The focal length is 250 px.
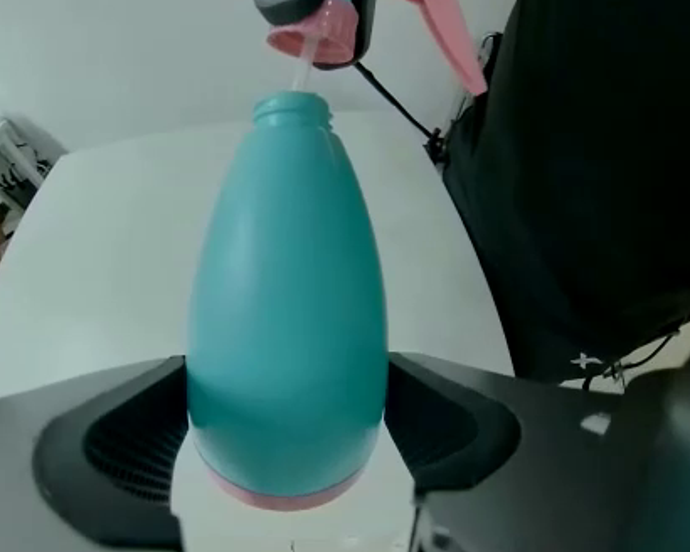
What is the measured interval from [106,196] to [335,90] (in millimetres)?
1053

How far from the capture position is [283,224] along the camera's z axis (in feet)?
0.19

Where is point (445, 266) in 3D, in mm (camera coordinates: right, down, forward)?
(126, -9, 322)

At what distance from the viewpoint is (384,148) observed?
406mm

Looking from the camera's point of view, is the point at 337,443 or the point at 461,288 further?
the point at 461,288

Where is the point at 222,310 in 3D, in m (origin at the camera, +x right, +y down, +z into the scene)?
(-0.031, 0.010, 0.061)

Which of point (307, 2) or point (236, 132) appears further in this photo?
point (236, 132)

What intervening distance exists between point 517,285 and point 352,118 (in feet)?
1.29

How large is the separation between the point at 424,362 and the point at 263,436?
0.174 feet

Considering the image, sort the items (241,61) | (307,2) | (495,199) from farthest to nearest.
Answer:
(241,61), (495,199), (307,2)

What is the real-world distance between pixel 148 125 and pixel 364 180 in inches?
49.38

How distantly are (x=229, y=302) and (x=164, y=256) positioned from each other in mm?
294

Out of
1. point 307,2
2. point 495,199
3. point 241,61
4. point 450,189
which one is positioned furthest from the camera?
point 241,61

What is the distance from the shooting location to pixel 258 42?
27.38 inches

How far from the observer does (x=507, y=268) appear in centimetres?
29.1

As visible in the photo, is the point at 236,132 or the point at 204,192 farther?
the point at 236,132

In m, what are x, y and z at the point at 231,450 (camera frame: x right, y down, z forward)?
(-0.032, 0.056, 0.068)

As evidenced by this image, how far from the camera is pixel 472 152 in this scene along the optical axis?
31.4cm

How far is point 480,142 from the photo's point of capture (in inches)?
11.52

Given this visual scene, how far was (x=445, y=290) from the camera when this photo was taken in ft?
1.01

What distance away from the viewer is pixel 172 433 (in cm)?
6.5

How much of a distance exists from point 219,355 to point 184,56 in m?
1.22

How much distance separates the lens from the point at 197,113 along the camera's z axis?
2.965 ft
